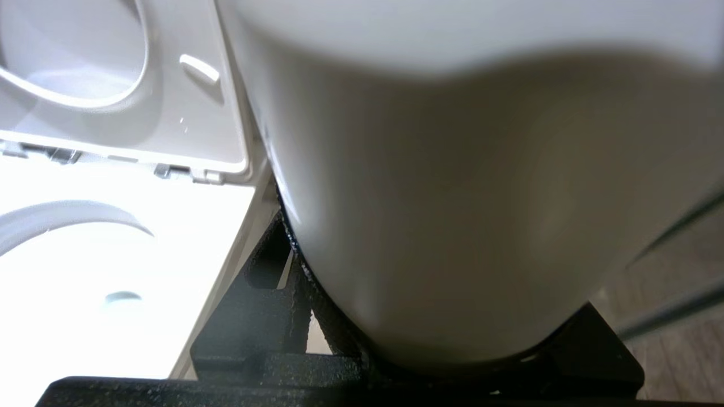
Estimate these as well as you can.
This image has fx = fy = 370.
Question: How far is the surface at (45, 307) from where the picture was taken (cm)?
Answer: Around 54.4 centimetres.

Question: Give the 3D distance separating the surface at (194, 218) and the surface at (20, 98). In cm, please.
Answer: My estimate is 25.2 centimetres.

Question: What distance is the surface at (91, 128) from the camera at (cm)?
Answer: The depth is 48.2 centimetres.

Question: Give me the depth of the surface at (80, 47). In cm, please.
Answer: I'd say 42.6 centimetres.

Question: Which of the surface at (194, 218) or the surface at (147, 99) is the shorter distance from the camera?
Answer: The surface at (147, 99) is closest.

